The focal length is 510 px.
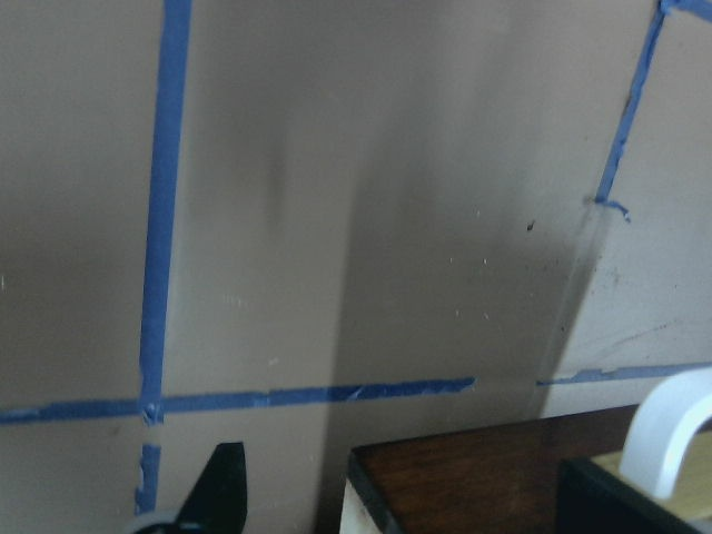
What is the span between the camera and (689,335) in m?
0.394

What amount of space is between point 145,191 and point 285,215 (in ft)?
0.195

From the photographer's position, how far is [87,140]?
194mm

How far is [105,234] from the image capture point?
20.8 cm

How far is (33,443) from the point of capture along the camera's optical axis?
22.6 cm

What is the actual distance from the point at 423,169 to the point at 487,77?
0.179 feet

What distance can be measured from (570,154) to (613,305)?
120mm

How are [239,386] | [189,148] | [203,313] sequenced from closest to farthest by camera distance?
1. [189,148]
2. [203,313]
3. [239,386]

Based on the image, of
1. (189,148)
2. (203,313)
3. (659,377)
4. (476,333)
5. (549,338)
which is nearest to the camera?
(189,148)

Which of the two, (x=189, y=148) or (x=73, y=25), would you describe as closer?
(x=73, y=25)

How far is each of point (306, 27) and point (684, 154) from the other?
255 millimetres

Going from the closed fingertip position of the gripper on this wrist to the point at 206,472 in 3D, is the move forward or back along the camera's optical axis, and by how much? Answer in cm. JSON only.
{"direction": "back", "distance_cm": 3.2}

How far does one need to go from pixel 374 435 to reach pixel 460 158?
165 mm

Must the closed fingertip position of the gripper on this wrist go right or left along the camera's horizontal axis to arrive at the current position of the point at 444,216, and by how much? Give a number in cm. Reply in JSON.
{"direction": "right", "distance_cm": 3.2}

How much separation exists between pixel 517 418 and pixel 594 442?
0.072 m

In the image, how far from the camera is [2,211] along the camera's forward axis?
19.1 cm

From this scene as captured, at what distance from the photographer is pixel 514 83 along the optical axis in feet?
0.848

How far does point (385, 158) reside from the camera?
0.804 ft

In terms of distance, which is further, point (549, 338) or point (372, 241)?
point (549, 338)

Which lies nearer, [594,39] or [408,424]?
[594,39]

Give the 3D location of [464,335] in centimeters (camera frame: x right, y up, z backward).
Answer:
(6.1, -4.1, -30.4)

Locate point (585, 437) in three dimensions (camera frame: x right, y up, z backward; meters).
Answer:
(0.124, -0.095, -0.283)

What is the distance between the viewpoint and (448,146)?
0.840 feet

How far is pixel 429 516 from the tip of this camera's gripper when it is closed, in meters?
0.075

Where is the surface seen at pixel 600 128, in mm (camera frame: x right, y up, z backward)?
(135, 78, -290)

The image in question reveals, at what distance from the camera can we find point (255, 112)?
8.46 inches

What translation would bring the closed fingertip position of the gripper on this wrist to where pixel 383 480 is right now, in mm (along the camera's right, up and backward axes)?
(-2, -39, -75)
